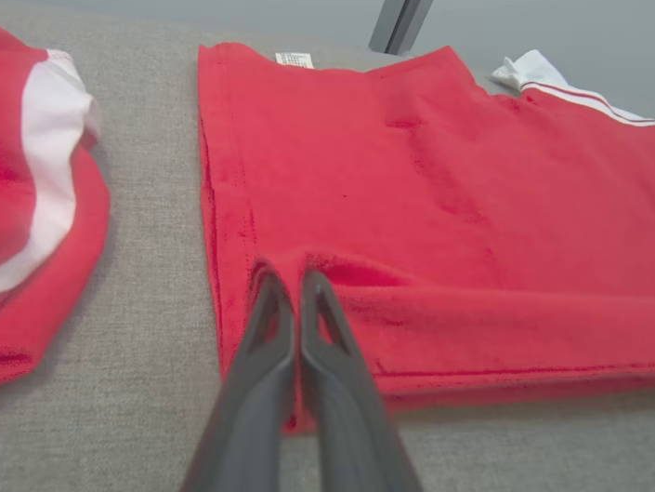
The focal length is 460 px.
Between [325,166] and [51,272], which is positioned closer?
[51,272]

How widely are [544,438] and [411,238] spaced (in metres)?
0.10

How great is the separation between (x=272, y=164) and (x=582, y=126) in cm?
23.7

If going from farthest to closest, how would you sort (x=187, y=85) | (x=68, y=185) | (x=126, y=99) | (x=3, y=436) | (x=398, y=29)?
(x=398, y=29), (x=187, y=85), (x=126, y=99), (x=68, y=185), (x=3, y=436)

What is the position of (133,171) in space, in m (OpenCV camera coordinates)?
(-0.085, -0.032, 0.195)

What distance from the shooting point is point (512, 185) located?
0.26 metres

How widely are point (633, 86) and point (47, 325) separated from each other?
36.62 inches

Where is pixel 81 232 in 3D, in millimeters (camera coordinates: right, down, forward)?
(-84, -5, 150)

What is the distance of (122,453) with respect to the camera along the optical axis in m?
0.13

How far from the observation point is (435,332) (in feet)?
0.50

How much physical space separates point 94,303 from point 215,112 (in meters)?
0.12

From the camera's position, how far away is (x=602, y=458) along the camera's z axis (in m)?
0.17

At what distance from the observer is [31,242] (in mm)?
133

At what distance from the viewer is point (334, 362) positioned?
7.8cm

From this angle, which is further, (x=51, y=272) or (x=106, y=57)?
(x=106, y=57)

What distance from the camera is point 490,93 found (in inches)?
13.86

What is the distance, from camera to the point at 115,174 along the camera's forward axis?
0.19 metres

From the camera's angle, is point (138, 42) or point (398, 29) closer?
point (138, 42)

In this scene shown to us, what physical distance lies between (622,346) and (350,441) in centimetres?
15.8

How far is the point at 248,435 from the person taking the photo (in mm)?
65

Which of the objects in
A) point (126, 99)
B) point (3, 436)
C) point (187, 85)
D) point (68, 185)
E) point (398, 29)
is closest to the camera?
point (3, 436)

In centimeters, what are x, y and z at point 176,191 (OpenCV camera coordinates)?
(-6.5, -2.3, 19.4)

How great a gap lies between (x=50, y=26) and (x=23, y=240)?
0.674 feet
